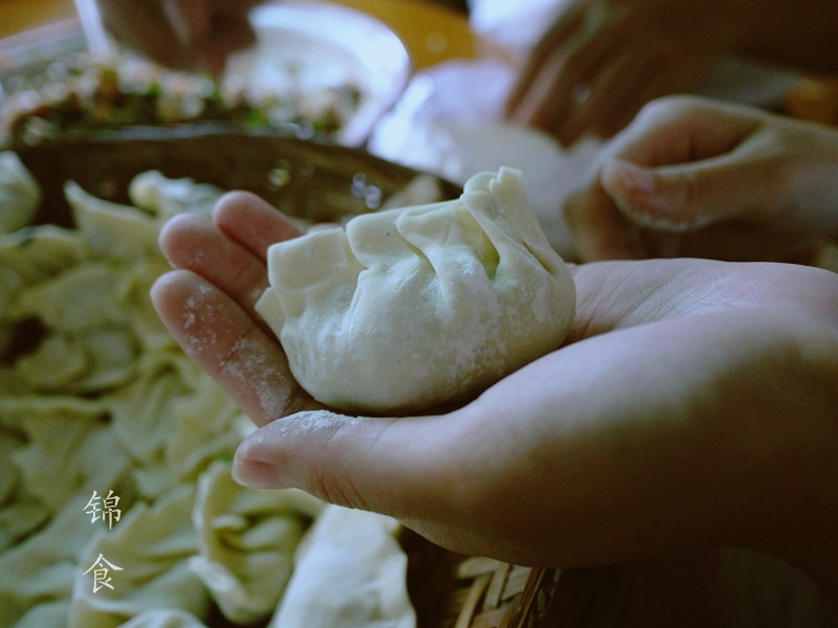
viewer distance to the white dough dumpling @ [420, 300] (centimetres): 22
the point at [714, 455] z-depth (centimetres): 19
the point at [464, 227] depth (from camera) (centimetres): 24
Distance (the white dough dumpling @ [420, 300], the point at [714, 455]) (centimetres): 8
